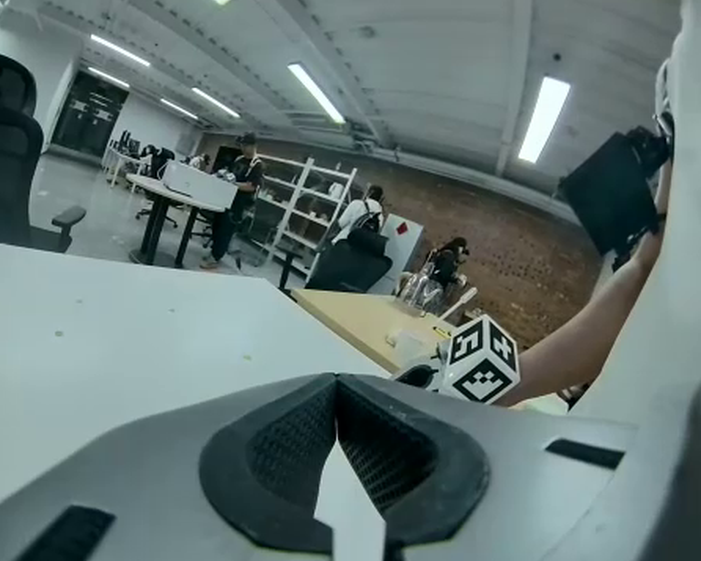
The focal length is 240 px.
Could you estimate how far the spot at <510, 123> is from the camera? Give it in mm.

around 1862 millimeters

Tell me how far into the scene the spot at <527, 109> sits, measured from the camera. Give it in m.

around 1.735 meters

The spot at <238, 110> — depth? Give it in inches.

around 159.4 inches

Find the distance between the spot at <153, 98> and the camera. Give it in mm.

around 3476 millimeters

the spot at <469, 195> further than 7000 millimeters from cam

no

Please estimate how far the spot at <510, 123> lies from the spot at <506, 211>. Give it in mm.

around 1635 millimeters

